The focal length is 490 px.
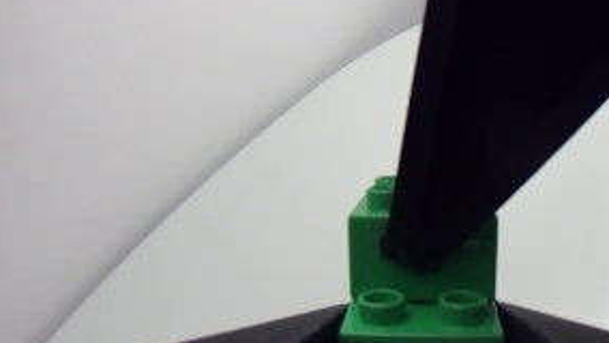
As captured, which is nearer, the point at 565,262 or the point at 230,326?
the point at 565,262

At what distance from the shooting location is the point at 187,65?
2.241 ft

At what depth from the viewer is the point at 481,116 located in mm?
75

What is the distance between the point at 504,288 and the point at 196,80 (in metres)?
0.53

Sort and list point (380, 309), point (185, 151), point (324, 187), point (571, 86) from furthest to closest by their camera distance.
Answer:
point (185, 151), point (324, 187), point (380, 309), point (571, 86)

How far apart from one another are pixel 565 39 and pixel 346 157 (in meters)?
0.51

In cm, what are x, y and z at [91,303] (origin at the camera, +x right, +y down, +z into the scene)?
(-29.8, 17.1, 60.2)

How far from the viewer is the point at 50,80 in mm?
569

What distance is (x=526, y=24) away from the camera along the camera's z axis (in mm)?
67

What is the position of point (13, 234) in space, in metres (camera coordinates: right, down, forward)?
(-0.396, 0.078, 0.565)

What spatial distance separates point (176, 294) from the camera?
0.52 metres

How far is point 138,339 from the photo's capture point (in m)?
0.49

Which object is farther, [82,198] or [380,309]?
[82,198]

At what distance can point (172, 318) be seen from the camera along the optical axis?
1.604 feet

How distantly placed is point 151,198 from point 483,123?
0.66m

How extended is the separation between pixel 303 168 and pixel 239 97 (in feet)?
0.67

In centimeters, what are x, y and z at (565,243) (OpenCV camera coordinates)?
(19.4, 5.5, 32.6)

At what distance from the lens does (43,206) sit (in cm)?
58.8

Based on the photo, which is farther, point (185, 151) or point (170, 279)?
point (185, 151)

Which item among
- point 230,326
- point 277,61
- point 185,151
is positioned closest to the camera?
point 230,326

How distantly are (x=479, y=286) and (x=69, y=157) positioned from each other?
618mm

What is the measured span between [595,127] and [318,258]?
0.30m

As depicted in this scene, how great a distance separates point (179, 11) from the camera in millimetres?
655
